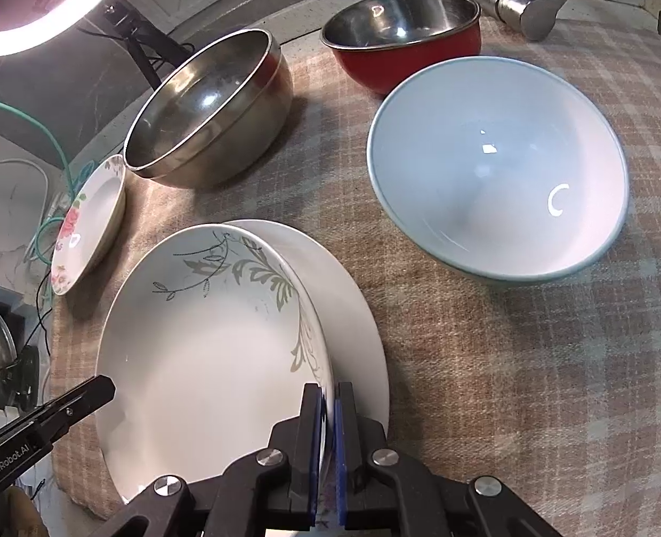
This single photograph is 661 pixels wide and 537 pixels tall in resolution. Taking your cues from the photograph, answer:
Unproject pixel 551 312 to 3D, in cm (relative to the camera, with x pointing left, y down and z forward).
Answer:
(-10.6, 1.8, 13.1)

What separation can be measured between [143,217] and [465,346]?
0.304 metres

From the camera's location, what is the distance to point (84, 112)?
1.389 feet

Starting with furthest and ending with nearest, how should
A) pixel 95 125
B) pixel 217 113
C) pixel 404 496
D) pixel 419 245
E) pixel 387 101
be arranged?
pixel 95 125 > pixel 217 113 > pixel 387 101 > pixel 419 245 > pixel 404 496

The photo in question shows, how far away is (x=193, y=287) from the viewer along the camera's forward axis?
0.183 m

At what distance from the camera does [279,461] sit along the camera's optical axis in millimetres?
71

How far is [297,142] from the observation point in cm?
23.2

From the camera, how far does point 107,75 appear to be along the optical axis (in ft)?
1.225

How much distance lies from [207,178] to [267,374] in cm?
14.0

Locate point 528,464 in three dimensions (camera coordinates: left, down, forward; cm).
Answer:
(-9.2, 8.6, 11.0)

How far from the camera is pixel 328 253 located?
15.8 centimetres

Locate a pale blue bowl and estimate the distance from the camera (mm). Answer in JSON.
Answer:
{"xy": [494, 173], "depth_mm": 149}

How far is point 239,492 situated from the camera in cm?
5.9

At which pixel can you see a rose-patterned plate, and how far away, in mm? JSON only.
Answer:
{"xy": [88, 220], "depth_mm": 346}

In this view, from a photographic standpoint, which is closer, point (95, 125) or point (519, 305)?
point (519, 305)

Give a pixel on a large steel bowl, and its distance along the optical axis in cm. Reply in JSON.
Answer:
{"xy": [207, 107], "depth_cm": 25.1}

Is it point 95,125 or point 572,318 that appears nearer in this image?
point 572,318

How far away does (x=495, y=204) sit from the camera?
0.149 meters

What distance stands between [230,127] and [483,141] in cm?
14.2

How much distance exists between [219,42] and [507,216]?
0.265 metres

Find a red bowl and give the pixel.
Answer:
(404,39)
